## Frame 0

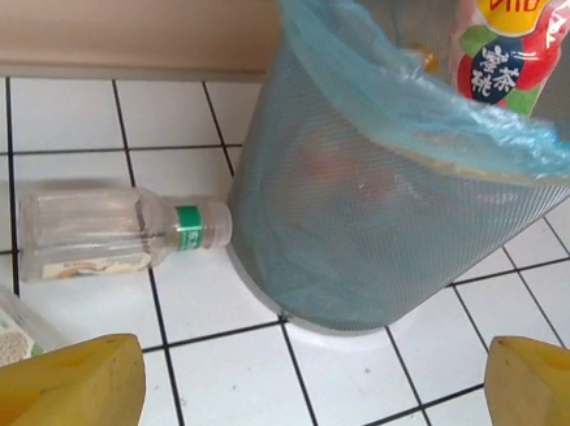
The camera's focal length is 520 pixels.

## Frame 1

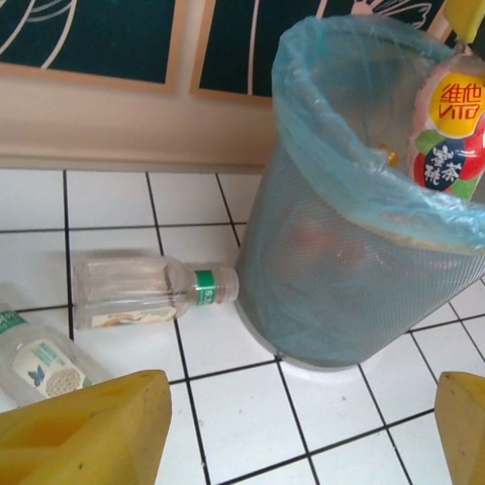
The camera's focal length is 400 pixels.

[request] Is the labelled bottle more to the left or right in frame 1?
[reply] right
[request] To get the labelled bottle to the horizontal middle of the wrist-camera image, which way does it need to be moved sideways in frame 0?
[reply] left
